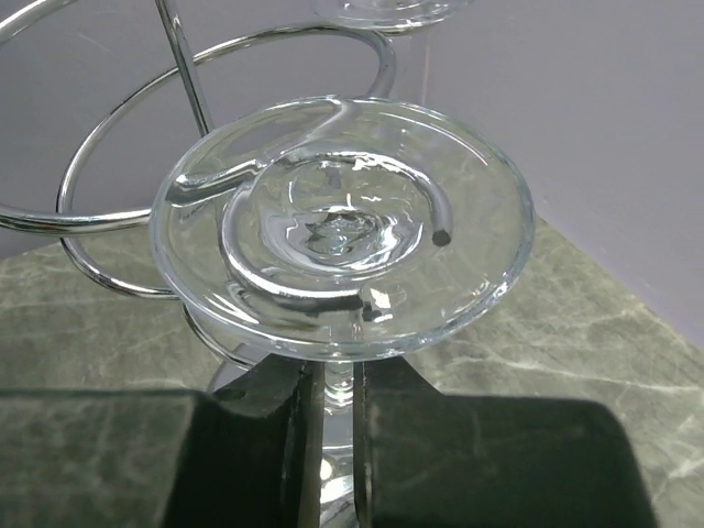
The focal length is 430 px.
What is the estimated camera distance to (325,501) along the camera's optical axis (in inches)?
3.71

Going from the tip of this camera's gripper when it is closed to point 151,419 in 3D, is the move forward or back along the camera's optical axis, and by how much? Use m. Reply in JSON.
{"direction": "back", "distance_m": 0.117}

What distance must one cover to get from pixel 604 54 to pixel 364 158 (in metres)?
0.28

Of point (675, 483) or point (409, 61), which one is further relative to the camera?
point (409, 61)

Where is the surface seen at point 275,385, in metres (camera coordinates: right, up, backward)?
(-0.016, -0.023, -0.080)

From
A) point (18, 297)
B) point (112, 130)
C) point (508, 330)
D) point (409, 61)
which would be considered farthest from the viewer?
point (409, 61)

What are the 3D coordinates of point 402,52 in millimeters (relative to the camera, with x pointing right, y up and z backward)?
(53, 267, -549)

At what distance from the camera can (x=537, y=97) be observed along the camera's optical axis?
0.40 metres

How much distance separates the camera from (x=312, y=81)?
20.55 inches

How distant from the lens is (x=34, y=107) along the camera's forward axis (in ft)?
1.40

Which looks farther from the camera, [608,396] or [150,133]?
[150,133]

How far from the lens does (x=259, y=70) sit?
49.1cm

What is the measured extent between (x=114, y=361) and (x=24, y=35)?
0.31 m

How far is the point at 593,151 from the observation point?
0.35m

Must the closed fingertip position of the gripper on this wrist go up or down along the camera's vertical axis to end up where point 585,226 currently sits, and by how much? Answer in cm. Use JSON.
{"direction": "up", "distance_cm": 5.0}

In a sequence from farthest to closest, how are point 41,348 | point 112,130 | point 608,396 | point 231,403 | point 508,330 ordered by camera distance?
point 112,130 > point 41,348 > point 508,330 > point 608,396 > point 231,403

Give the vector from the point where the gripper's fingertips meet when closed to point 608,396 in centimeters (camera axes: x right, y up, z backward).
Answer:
(17.5, -7.3, -14.3)

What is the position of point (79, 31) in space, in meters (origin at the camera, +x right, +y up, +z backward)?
(-0.265, 0.218, -0.405)

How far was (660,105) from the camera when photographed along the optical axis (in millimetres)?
291

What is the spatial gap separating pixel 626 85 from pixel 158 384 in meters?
0.42

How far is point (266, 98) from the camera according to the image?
0.51 meters

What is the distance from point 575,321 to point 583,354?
3.0 cm

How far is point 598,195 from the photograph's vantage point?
0.36 metres

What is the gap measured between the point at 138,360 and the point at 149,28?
12.67 inches

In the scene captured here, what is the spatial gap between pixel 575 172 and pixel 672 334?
15.3 centimetres

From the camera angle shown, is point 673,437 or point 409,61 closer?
point 673,437

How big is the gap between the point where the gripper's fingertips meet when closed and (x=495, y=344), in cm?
21.6
